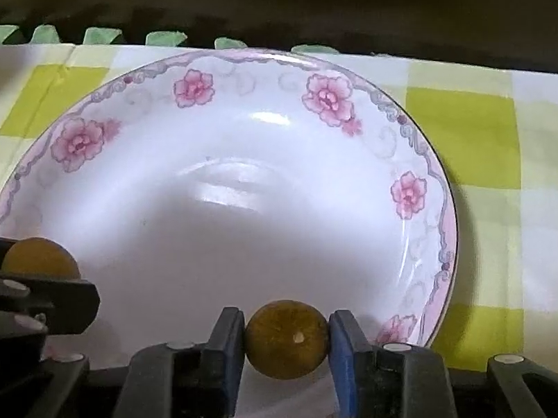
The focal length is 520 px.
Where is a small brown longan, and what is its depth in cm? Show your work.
Pixel: (286, 332)
Endpoints: (286, 300), (286, 379)
Size in the image = 379 − 300 = 79 px
Actual size ≈ 2.1 cm
Distance = focal length × actual size ÷ size in the image = 520 × 2.1 ÷ 79 = 13.8 cm
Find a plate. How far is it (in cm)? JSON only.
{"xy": [243, 179], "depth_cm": 22.3}
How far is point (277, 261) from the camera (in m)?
0.200
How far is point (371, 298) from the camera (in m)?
0.182
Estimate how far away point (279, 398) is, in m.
0.165
